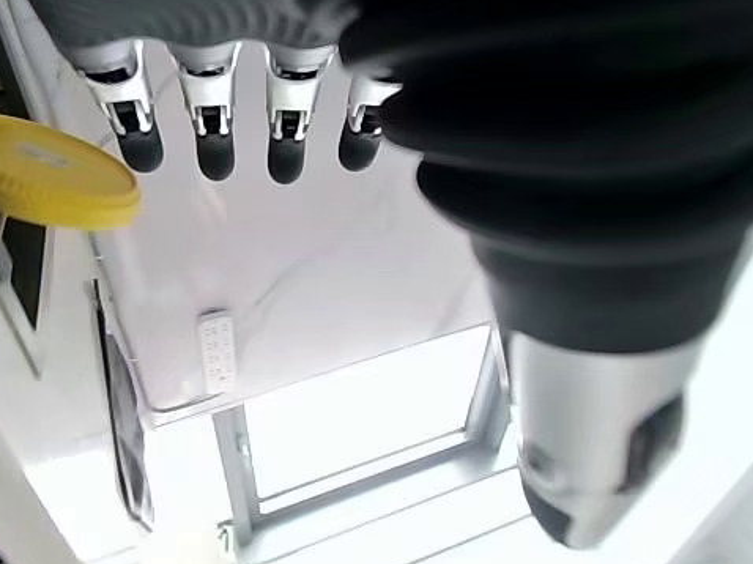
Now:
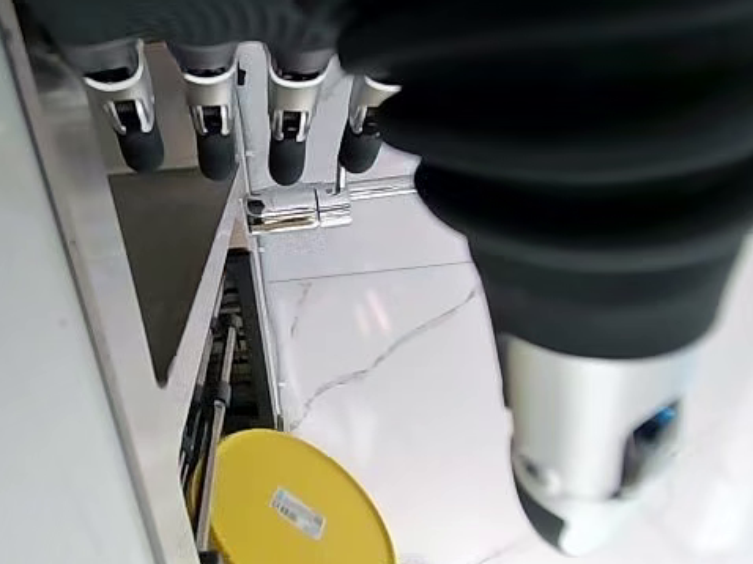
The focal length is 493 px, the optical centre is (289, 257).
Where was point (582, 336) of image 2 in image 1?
on the gripper
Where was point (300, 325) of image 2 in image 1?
hidden
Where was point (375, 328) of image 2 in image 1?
hidden
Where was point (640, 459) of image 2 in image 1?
on the gripper
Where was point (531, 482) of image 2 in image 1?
on the gripper
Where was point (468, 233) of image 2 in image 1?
on the gripper
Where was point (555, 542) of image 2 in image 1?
on the gripper
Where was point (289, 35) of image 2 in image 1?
on the gripper
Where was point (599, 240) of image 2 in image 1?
on the gripper
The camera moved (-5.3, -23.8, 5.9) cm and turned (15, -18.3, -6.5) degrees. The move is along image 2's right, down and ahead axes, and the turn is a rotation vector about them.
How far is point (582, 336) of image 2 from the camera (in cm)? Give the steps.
Match in image 1: it moves with the camera, so can't triangulate
Depth ≈ 6.8 cm
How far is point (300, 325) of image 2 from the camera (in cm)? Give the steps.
Match in image 1: hidden, so can't triangulate
Depth ≈ 68.1 cm
